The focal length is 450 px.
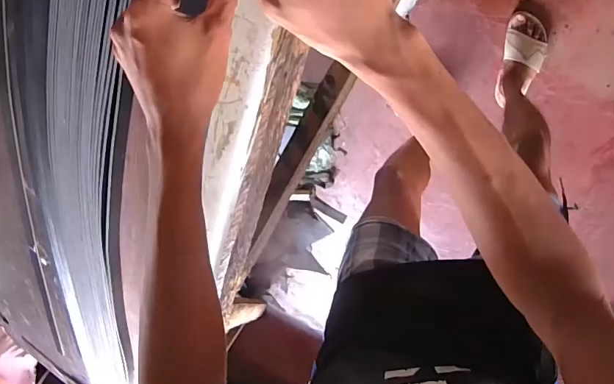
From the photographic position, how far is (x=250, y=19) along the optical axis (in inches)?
13.37

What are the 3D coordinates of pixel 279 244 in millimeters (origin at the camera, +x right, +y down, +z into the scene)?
(-97, 187, 1592)

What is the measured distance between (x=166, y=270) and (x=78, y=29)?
252 millimetres

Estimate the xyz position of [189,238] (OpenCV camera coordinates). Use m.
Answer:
(-0.082, 0.033, 0.308)

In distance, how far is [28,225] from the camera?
708 millimetres

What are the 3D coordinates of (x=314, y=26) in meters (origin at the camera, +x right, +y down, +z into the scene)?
(0.005, -0.103, 0.270)

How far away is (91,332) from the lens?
0.80 m

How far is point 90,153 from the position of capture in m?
0.47

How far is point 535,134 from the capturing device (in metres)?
0.69

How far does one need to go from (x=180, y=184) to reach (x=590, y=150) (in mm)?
1154

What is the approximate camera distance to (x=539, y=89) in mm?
1027

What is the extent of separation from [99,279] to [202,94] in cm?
48.5

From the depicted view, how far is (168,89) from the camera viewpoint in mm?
263

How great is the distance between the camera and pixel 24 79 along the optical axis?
0.47m

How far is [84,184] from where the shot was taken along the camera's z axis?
509 mm
